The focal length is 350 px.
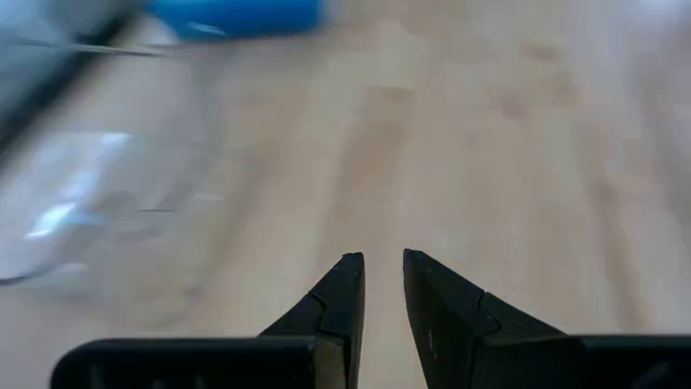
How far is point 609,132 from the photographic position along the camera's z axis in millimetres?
270

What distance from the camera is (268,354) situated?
0.035 m

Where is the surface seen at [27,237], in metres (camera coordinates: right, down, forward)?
(-0.244, 0.030, 0.264)

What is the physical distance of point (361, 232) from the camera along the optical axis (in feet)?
0.792

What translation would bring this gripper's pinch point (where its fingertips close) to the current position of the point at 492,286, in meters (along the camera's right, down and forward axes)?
(0.078, 0.035, 0.103)

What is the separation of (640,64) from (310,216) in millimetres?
324

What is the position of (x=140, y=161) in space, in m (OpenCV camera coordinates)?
(-0.179, -0.031, 0.299)

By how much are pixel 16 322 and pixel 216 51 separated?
29.8 cm

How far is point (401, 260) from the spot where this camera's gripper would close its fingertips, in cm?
12.2

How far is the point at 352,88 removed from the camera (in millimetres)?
328

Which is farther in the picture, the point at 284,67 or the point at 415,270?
the point at 284,67

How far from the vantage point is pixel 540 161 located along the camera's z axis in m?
0.261

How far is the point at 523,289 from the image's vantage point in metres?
0.210

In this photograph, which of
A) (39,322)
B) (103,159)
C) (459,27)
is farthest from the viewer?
(459,27)

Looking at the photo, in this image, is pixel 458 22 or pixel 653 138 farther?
pixel 458 22

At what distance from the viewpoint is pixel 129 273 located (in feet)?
0.785

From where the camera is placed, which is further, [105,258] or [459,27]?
[459,27]

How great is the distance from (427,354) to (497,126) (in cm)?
24.3

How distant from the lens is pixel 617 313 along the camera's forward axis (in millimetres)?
196

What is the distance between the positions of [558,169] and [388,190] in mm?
127

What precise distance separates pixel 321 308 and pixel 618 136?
0.984ft

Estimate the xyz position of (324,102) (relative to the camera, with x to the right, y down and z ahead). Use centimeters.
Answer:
(-2.2, -8.8, 32.1)

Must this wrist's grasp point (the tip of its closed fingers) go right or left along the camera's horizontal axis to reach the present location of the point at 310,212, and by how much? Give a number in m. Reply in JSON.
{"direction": "left", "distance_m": 0.038}

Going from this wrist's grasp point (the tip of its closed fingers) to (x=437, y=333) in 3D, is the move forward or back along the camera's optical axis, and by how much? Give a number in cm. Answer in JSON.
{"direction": "back", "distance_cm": 3.3}

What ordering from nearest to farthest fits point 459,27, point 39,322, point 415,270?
point 415,270, point 39,322, point 459,27

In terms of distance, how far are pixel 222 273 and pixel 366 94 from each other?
19.8 centimetres

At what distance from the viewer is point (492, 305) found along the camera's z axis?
6.9cm
